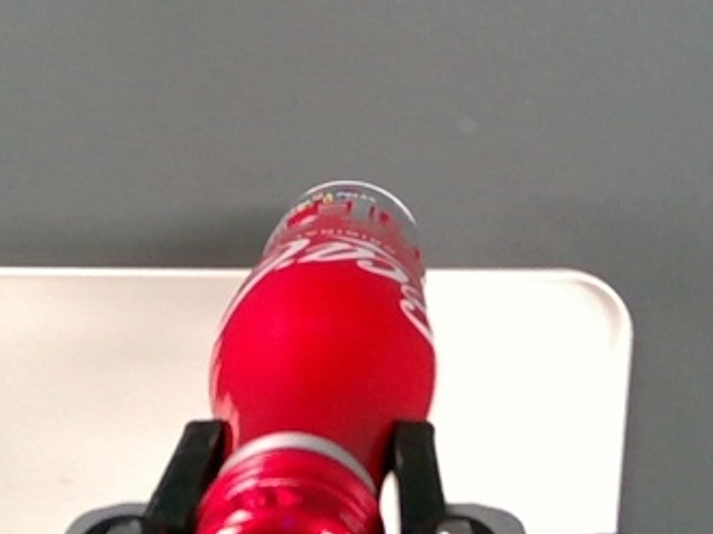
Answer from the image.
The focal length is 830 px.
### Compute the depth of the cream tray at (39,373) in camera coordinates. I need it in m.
Looks like 0.455 metres.

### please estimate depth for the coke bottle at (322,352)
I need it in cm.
Its depth is about 17.0 centimetres.

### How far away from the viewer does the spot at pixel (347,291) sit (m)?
The depth is 0.188 metres.

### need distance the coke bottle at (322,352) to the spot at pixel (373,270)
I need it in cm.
Around 3.6 centimetres, point to point.

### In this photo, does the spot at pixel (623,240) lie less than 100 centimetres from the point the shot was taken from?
Yep

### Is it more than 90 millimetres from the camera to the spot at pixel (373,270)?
Yep

